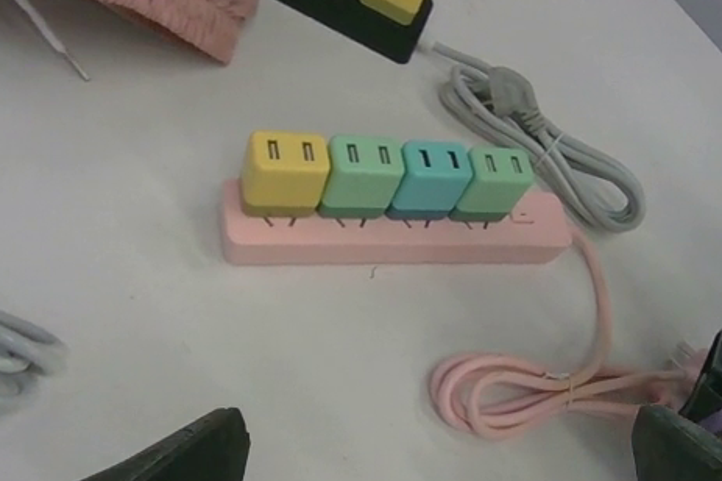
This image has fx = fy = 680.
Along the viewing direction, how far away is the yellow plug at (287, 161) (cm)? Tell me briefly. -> The depth of the yellow plug at (287, 161) is 34.2cm.
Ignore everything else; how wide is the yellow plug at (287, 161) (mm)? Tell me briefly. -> From the image, the width of the yellow plug at (287, 161) is estimated at 44mm.
